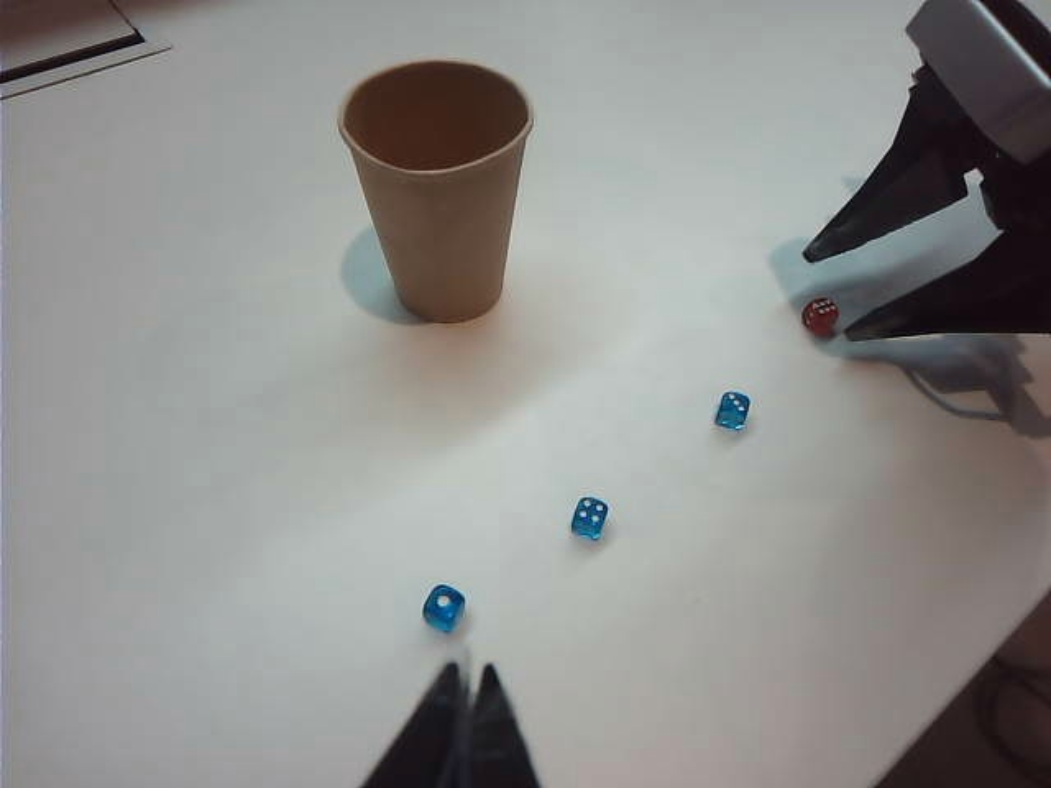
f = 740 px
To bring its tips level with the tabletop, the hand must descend 16.1 centimeters.
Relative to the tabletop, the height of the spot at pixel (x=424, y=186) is 8.6 centimeters.
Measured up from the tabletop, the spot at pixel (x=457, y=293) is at 2.0 centimeters.
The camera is 26.0 centimeters above the tabletop.
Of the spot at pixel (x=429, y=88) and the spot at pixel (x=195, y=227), the spot at pixel (x=195, y=227) is lower.
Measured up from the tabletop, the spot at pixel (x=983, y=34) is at 14.4 centimeters.
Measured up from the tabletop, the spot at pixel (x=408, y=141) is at 6.4 centimeters.
